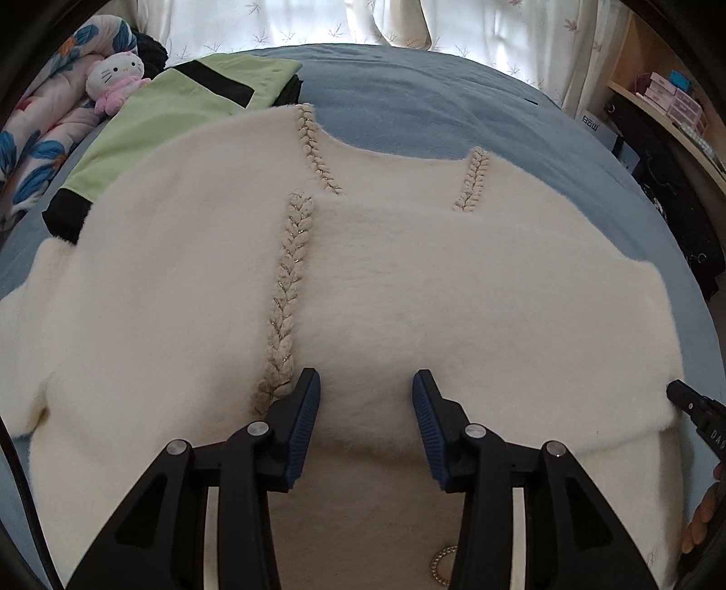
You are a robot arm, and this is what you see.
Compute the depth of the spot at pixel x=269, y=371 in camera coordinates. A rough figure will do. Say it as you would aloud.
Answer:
eleven centimetres
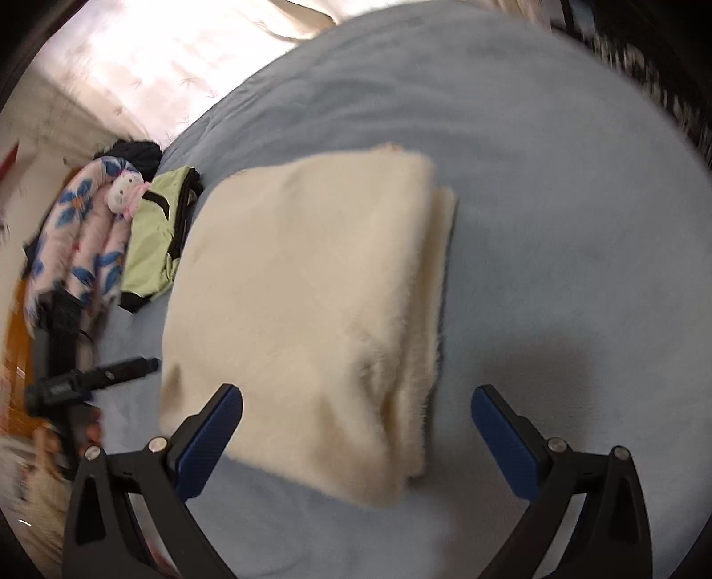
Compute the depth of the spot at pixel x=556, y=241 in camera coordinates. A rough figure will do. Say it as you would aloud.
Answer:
fifteen centimetres
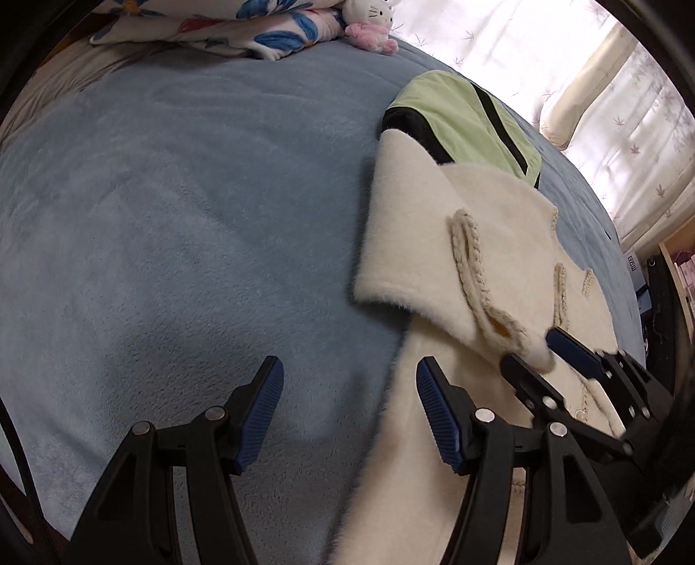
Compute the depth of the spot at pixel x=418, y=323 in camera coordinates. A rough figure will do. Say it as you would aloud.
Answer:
nineteen centimetres
